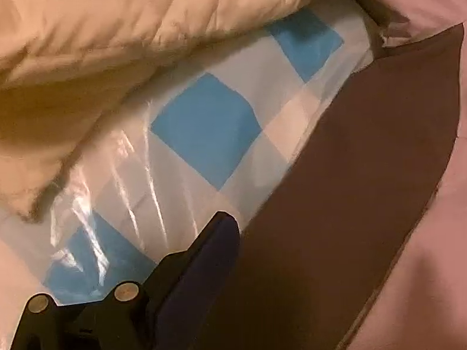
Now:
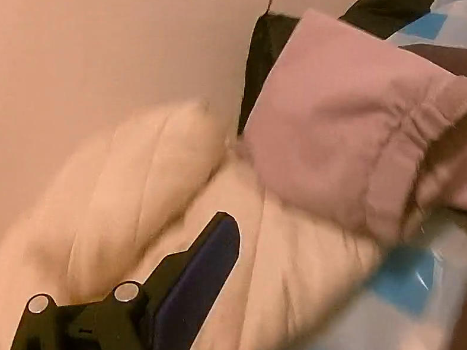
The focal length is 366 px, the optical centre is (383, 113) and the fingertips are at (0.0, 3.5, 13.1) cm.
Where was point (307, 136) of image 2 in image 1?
out of view
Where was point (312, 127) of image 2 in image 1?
out of view
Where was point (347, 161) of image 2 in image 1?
out of view
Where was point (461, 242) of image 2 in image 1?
[360, 34]
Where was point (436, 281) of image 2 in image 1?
[330, 55]
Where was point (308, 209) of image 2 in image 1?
out of view
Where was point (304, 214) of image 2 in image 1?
out of view
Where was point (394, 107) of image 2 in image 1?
out of view
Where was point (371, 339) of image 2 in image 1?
[261, 80]
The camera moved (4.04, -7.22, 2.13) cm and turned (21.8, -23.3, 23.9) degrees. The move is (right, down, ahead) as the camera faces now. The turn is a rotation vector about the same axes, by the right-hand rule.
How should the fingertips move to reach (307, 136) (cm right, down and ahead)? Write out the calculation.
Same point in image 1: out of view, so can't triangulate
Depth by eye ≈ 25.7 cm
Right of the camera = (x - centre x) · depth / focal length = (307 - 383) · 25.7 / 366 = -5.3 cm
Down from the camera = (y - centre y) · depth / focal length = (136 - 113) · 25.7 / 366 = 1.6 cm
Offset = (right, down, depth) - fingertips = (-5.3, 1.6, 25.7) - (0.0, 3.5, 13.1) = (-5.3, -1.9, 12.6) cm
Between the fingers? no
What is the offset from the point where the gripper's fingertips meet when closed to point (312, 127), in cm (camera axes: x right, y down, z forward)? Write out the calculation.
Same point in image 1: out of view, so can't triangulate
Depth by eye ≈ 25.7 cm
Right of the camera = (x - centre x) · depth / focal length = (312 - 383) · 25.7 / 366 = -5.0 cm
Down from the camera = (y - centre y) · depth / focal length = (127 - 113) · 25.7 / 366 = 1.0 cm
Offset = (right, down, depth) - fingertips = (-5.0, 1.0, 25.7) - (0.0, 3.5, 13.1) = (-5.0, -2.5, 12.6) cm
Between the fingers? no
